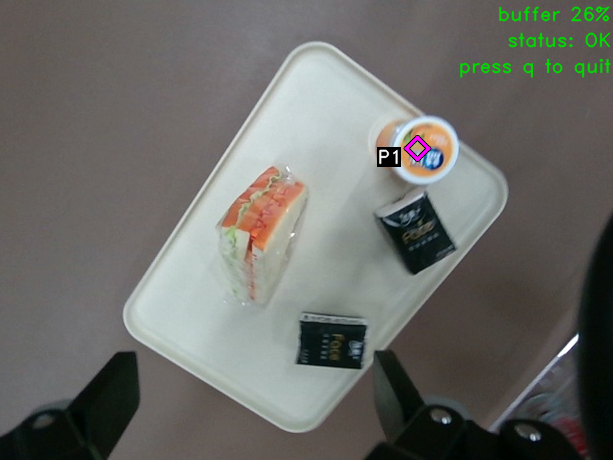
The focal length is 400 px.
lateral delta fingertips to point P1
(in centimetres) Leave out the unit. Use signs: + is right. 11.6
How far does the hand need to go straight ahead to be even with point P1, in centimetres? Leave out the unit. 18.3
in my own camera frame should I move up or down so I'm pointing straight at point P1 up
